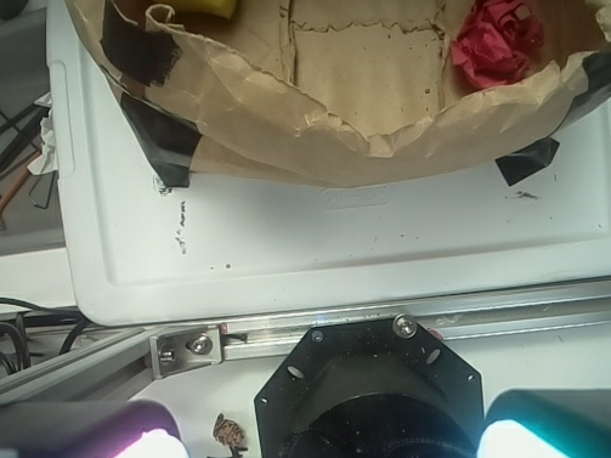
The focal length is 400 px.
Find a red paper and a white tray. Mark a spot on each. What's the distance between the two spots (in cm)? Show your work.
Red paper: at (502, 29), depth ≈ 23.0 cm
White tray: at (224, 246), depth ≈ 27.6 cm
Difference across the image ≈ 21.7 cm
Depth difference = 27.6 - 23.0 = 4.6 cm
Distance = √(difference across the image² + depth difference²) = √(21.7² + 4.6²) = 22.2 cm
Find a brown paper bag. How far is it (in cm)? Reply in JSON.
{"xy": [327, 80], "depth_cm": 27.5}
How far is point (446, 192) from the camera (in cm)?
27.9
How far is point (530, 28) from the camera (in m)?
0.237
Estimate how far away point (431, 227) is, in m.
0.279
